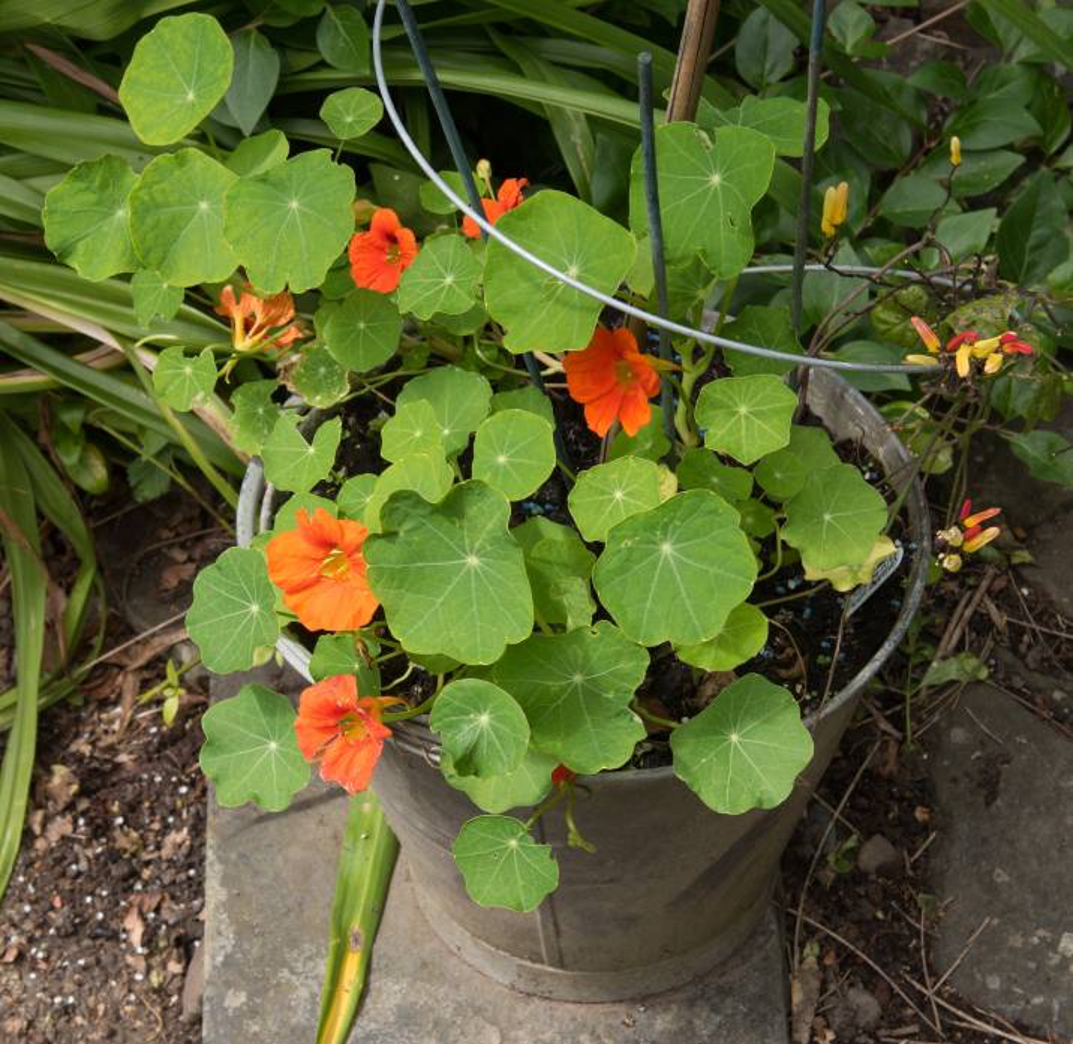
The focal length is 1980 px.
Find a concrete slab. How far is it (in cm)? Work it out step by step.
Location: (414, 960)
Edges: (207, 911), (787, 1037)
Size in the image = √((787 − 207)² + (1037 − 911)²) = 594 px
True size ≈ 36.4 cm
Depth = focal length × true size / size in the image = 1980 × 36.4 / 594 = 121.3 cm
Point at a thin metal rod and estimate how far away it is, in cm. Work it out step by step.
Location: (655, 231)
Edges: (643, 51), (673, 444)
Size in the image = √((673 − 643)² + (444 − 51)²) = 394 px
True size ≈ 16.4 cm
Depth = focal length × true size / size in the image = 1980 × 16.4 / 394 = 82.4 cm
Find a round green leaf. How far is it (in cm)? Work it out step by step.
Location: (451, 574)
Edges: (409, 492), (493, 661)
Size in the image = √((493 − 409)² + (661 − 492)²) = 189 px
True size ≈ 8.3 cm
Depth = focal length × true size / size in the image = 1980 × 8.3 / 189 = 87.0 cm
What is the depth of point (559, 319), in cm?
88.7
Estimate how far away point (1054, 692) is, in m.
1.319
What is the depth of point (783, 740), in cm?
90.4
